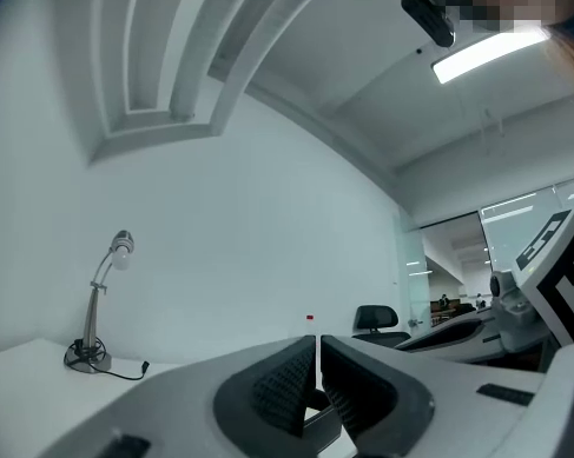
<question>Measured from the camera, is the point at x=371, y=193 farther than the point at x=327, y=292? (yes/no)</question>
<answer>Yes.</answer>
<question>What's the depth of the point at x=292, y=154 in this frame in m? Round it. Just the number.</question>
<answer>1.3</answer>
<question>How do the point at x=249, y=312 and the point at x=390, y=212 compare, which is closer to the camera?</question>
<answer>point at x=249, y=312</answer>
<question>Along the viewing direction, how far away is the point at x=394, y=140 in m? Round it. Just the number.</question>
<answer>2.3</answer>
